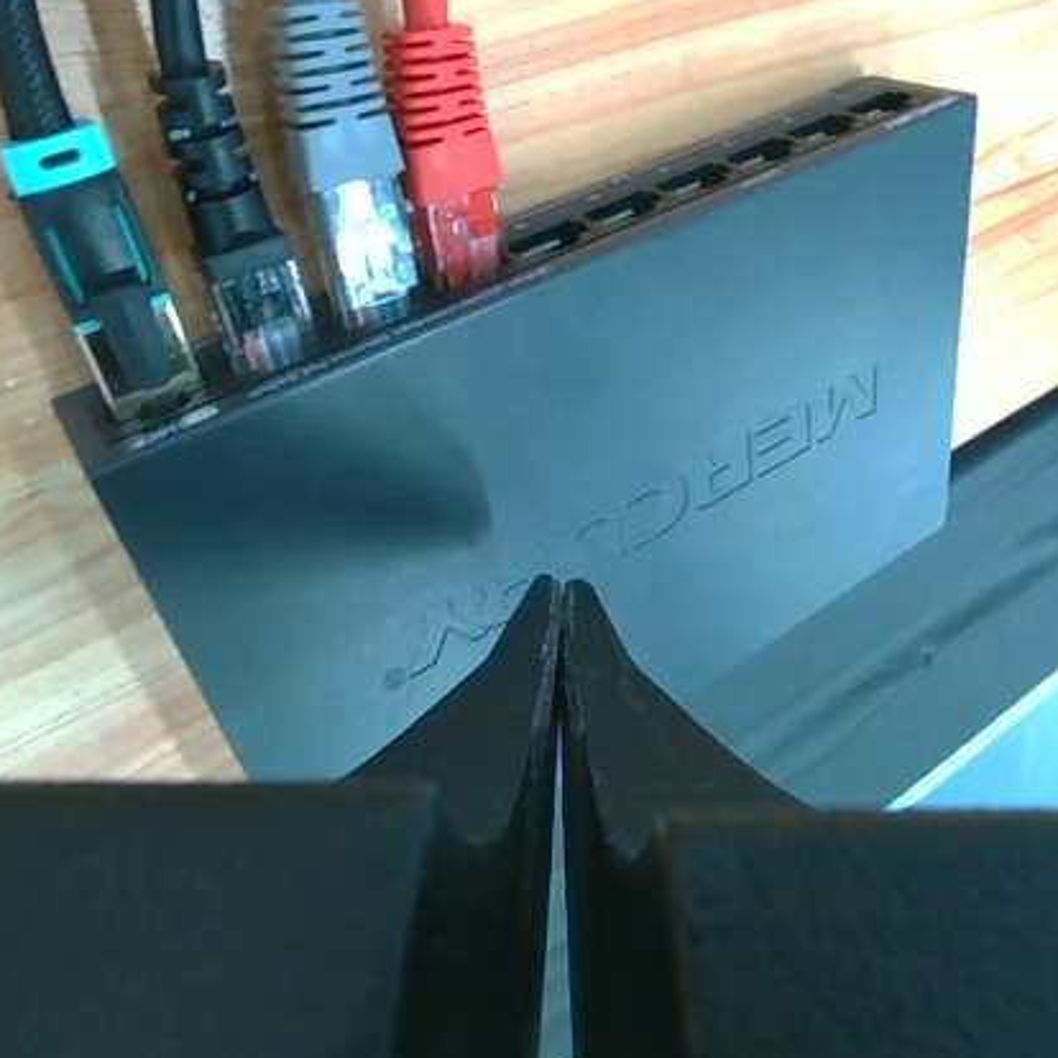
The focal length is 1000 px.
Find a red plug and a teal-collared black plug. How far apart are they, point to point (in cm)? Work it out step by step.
Red plug: pixel (433, 75), depth ~ 12.8 cm
Teal-collared black plug: pixel (65, 177), depth ~ 10.9 cm
Offset across the image ~ 4.2 cm
Depth offset = 12.8 - 10.9 = 1.9 cm
Straight-line distance = sqrt(offset across the image**2 + depth offset**2) = sqrt(4.2**2 + 1.9**2) = 4.6 cm
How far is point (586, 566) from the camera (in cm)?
16.8
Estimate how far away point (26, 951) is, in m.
0.029
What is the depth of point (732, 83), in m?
0.176
